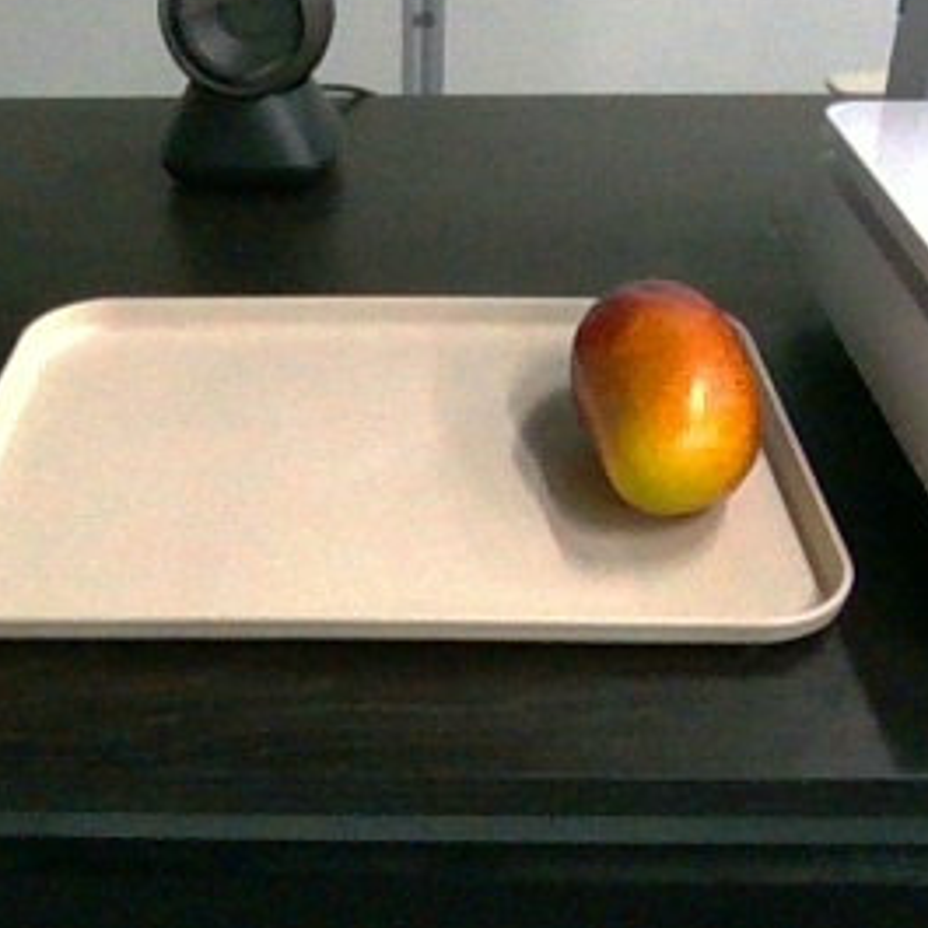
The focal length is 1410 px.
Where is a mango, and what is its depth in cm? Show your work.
Position in the image: (663, 400)
Edges: (589, 434), (751, 360)
Span in pixels = √((751 - 589)² + (434 - 360)²) = 178 px
Actual span ≈ 6.1 cm
Distance = focal length × actual span / span in pixels = 1410 × 6.1 / 178 = 48.3 cm
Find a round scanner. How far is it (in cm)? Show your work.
Position in the image: (250, 50)
Edges: (174, 55), (328, 52)
Span in pixels = √((328 - 174)² + (55 - 52)²) = 154 px
Actual span ≈ 8.1 cm
Distance = focal length × actual span / span in pixels = 1410 × 8.1 / 154 = 74.2 cm
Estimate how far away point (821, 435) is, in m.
0.529
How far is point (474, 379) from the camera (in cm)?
56.8
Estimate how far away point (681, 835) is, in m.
0.392
